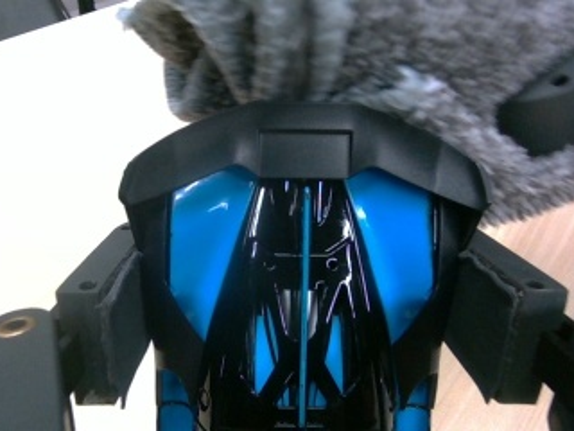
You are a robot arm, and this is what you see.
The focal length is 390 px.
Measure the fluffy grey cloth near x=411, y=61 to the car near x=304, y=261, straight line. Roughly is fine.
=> 43 mm
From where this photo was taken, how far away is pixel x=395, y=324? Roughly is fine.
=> 76 mm
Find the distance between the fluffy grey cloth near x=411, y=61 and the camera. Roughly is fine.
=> 77 mm
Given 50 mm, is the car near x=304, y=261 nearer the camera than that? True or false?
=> False
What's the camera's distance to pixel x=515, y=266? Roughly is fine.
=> 70 mm
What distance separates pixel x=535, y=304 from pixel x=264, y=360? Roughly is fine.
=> 46 mm
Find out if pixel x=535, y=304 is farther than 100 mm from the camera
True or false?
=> False
